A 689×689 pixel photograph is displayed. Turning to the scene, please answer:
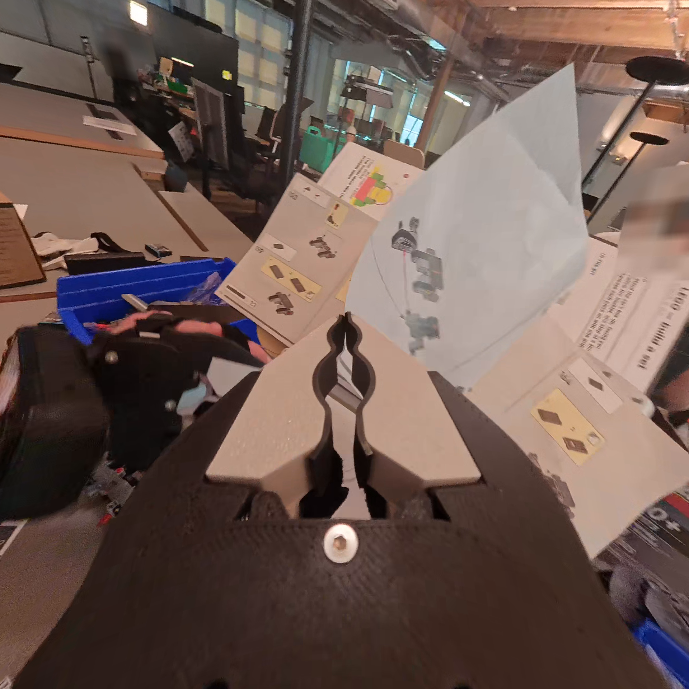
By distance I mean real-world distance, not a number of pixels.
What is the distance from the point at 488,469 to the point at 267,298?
1.096 feet

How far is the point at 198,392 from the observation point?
19.9 centimetres

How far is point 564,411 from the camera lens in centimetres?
27.8

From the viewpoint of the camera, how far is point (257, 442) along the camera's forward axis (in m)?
0.07

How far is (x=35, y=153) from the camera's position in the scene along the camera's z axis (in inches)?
42.65

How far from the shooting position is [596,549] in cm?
25.3

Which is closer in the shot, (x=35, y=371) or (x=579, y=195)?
(x=35, y=371)

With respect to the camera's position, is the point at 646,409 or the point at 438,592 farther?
the point at 646,409

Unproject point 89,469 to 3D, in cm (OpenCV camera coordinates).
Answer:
(-9.0, 4.4, 10.2)

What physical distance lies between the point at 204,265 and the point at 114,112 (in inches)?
90.39

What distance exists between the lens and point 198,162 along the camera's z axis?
14.019ft

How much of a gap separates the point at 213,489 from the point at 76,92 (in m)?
7.73

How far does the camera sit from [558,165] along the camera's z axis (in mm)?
136

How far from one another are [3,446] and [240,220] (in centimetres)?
342.4

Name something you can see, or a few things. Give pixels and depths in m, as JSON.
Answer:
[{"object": "pale blue page", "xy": [484, 231], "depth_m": 0.146}, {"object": "instruction booklet", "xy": [305, 261], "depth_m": 0.364}]

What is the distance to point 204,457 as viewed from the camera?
68mm

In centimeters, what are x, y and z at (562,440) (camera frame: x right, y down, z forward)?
(20.6, 9.1, 27.3)

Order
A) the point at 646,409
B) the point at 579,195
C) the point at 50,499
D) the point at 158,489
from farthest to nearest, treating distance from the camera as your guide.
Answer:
1. the point at 646,409
2. the point at 579,195
3. the point at 50,499
4. the point at 158,489
